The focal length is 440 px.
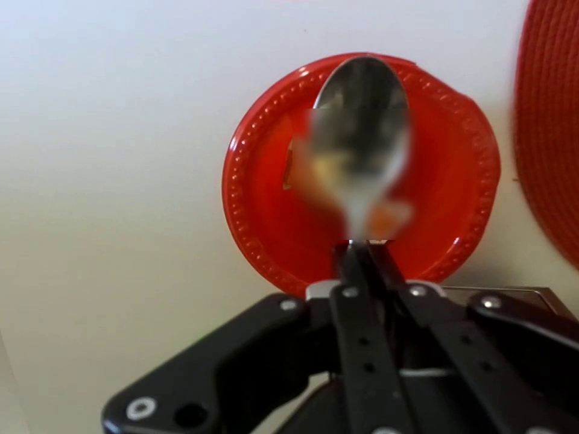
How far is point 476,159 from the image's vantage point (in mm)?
230

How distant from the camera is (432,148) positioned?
0.855 feet

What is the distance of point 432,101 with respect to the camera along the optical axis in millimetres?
221

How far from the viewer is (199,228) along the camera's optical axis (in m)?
0.31

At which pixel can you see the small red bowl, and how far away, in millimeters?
(455, 157), 245 millimeters

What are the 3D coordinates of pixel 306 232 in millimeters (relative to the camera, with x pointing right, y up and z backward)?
(11, -10, -285)

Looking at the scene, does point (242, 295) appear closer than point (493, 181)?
No

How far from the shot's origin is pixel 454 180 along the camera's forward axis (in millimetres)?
254

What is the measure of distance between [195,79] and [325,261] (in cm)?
13.8

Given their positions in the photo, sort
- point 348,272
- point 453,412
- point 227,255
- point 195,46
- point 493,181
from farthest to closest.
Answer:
point 227,255, point 195,46, point 493,181, point 348,272, point 453,412

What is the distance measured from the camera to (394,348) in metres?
0.13

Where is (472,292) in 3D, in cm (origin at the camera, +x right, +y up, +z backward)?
(11.3, -4.7, -27.6)

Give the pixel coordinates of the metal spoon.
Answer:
(362, 84)

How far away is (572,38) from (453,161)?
0.09m

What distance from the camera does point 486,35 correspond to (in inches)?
9.83

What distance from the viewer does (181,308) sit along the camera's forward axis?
1.114 feet

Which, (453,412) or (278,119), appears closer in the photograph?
(453,412)

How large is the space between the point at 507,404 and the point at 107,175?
0.28m

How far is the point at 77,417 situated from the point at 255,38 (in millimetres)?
361
